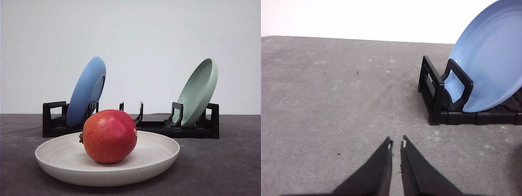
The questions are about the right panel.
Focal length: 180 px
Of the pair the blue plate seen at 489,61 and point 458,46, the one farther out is point 458,46.
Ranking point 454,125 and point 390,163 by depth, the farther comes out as point 454,125.
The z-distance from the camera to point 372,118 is 318 mm.
